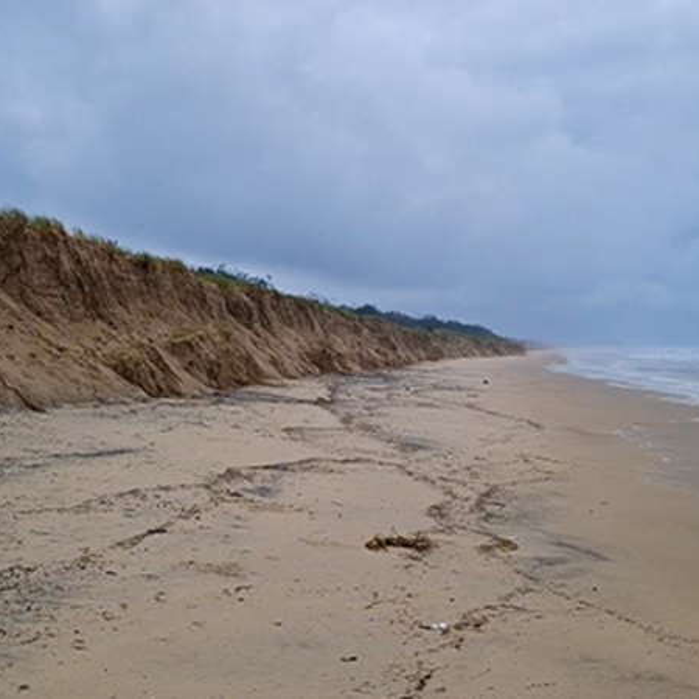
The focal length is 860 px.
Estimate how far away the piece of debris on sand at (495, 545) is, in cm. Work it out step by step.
Opposite edges: (477, 546), (519, 547)
Physical size ≈ 29.7 cm
Size in the image = sqrt((519 - 477)^2 + (547 - 546)^2) = 42 px
Depth = focal length * physical size / size in the image = 860 * 29.7 / 42 = 608.1 cm
